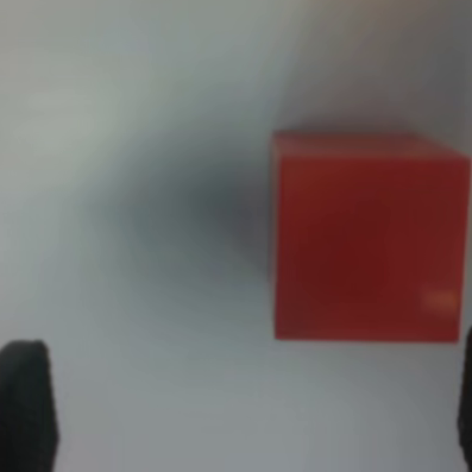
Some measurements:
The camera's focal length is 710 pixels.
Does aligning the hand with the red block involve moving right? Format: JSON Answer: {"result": true}
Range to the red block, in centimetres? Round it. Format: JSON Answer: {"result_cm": 14}
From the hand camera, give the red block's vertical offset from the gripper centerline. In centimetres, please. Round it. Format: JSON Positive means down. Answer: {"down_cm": -1}
